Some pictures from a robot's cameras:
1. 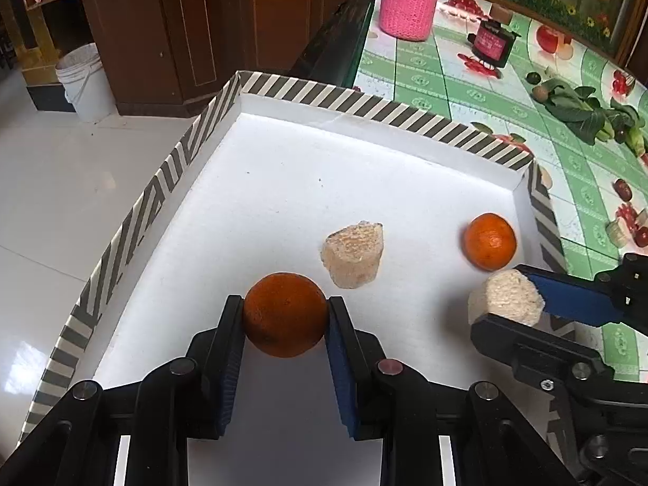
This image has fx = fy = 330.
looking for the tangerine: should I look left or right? right
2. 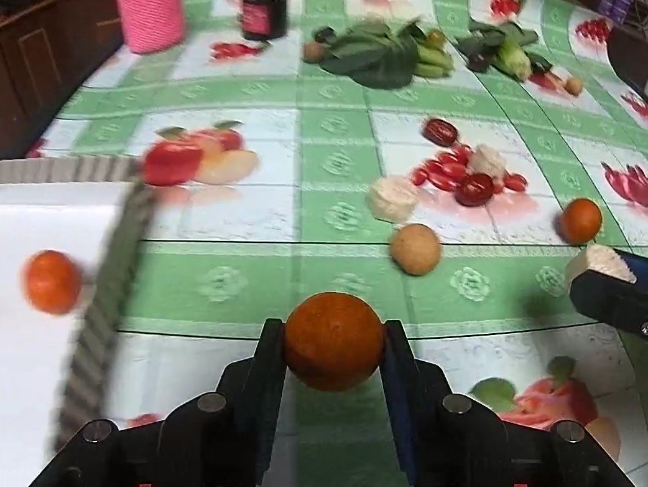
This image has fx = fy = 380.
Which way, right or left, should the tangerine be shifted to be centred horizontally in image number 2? right
